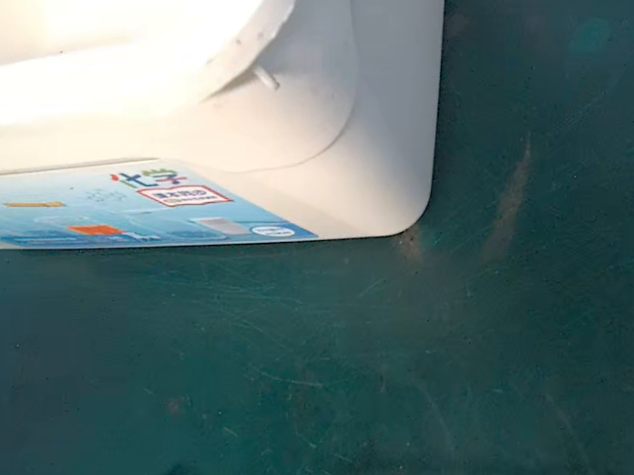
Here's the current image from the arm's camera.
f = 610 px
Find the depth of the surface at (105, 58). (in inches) 5 inches.
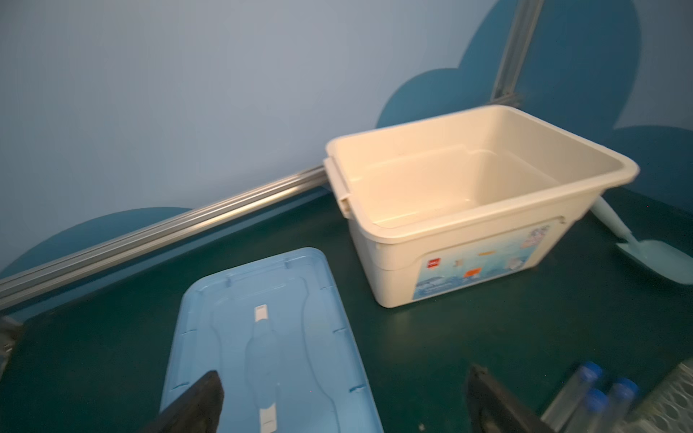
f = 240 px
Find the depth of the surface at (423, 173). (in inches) 17 inches.
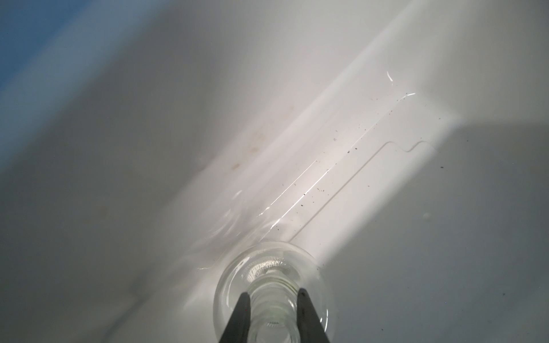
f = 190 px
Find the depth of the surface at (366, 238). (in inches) 7 inches.
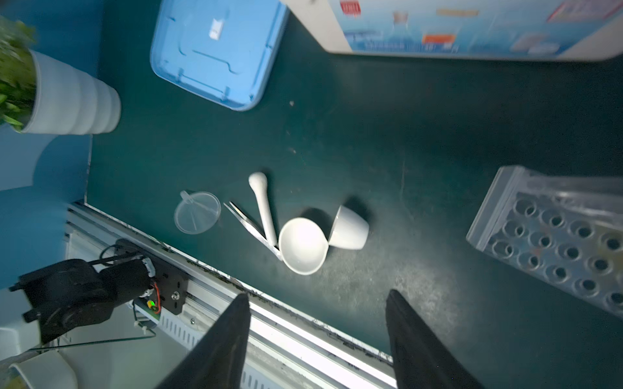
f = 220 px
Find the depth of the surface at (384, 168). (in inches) 10 inches.
